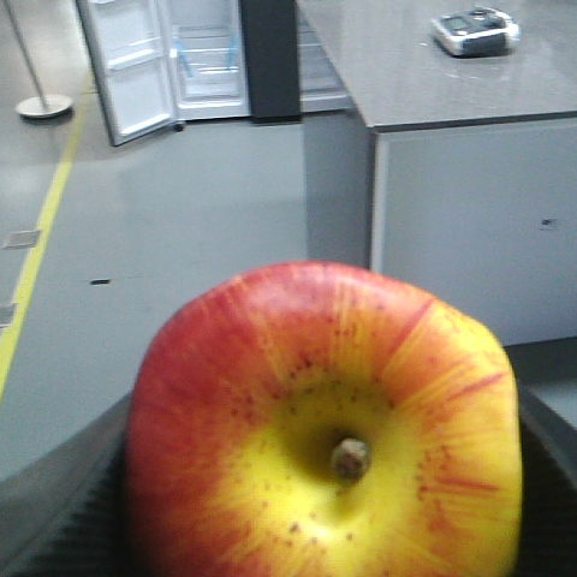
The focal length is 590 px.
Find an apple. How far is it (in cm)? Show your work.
Location: (325, 421)
Edge pixels: (129, 418), (517, 418)
Span in pixels = 517 - 129 = 388 px
Real span ≈ 6.1 cm
Depth = focal length × real span / span in pixels = 590 × 6.1 / 388 = 9.3 cm
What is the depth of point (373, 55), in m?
1.247
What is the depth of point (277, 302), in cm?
9.5
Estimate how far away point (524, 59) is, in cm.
122.9
